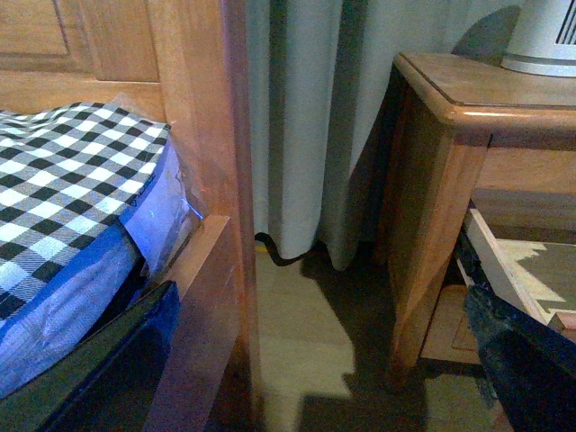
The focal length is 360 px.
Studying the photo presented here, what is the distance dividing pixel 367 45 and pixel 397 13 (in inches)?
2.64

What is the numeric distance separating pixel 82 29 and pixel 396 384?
2.032 ft

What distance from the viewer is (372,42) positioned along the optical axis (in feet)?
2.033

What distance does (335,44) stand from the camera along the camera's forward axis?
0.655m

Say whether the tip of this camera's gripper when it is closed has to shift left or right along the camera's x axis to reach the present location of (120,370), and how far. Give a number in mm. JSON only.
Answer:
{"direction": "left", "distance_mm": 43}

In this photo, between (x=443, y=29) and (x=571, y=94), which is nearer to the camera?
(x=571, y=94)

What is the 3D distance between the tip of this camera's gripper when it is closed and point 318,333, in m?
0.673

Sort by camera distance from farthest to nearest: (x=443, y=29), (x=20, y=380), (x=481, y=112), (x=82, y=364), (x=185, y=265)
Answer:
(x=443, y=29)
(x=481, y=112)
(x=185, y=265)
(x=20, y=380)
(x=82, y=364)

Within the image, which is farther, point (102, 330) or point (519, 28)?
point (519, 28)

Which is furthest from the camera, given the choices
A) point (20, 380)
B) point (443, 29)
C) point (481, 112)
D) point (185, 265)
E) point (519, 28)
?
point (443, 29)

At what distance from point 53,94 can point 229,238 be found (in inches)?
7.80

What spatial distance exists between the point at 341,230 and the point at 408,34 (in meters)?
0.428

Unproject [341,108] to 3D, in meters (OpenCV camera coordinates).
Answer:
(0.109, -0.228, 0.725)

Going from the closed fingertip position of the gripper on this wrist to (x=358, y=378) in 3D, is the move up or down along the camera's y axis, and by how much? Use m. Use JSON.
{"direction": "down", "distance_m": 0.263}

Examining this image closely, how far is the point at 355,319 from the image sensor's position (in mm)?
777

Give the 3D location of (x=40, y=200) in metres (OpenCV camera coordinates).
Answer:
(-0.135, -0.011, 0.194)

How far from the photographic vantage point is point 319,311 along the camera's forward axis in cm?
79.6

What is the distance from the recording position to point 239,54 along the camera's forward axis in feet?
1.020

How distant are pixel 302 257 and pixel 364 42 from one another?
556mm

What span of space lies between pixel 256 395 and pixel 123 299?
375 millimetres

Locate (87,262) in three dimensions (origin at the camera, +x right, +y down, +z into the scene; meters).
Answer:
(-0.102, 0.021, 0.182)

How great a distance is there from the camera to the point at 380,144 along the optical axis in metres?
0.779

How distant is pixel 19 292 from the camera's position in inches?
5.97

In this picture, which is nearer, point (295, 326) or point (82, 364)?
point (82, 364)

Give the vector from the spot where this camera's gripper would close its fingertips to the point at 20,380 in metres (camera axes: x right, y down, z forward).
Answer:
(-0.120, 0.045, 0.047)

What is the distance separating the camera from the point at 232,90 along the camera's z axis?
11.25 inches

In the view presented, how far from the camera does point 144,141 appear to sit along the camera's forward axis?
268mm
